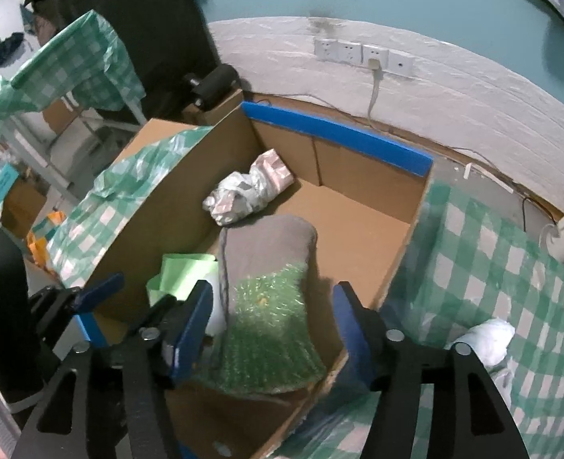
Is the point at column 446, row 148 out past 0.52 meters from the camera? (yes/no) yes
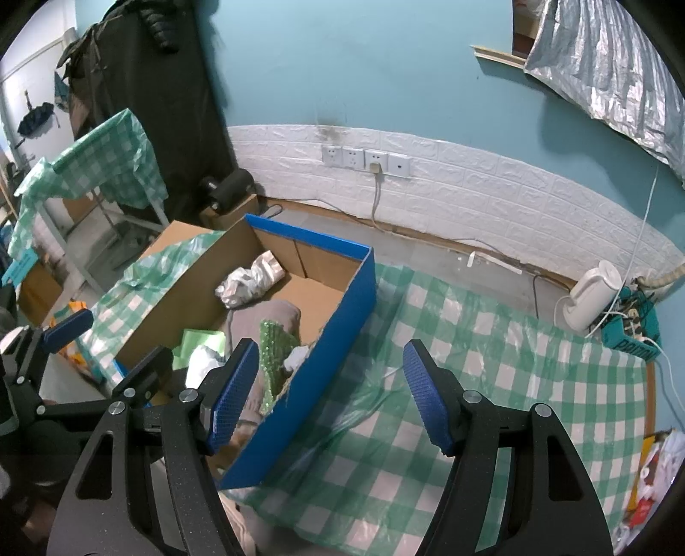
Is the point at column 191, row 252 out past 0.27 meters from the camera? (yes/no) yes
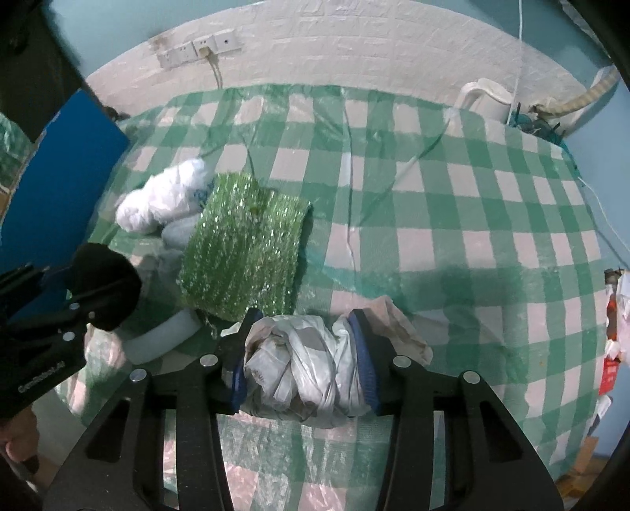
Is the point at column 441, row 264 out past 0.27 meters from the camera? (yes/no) no
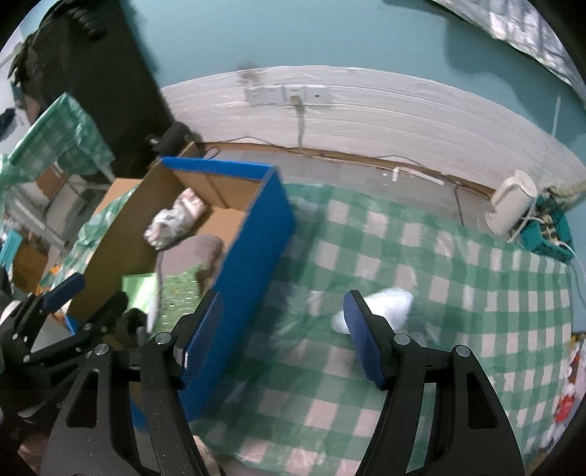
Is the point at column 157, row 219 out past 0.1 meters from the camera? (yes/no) yes
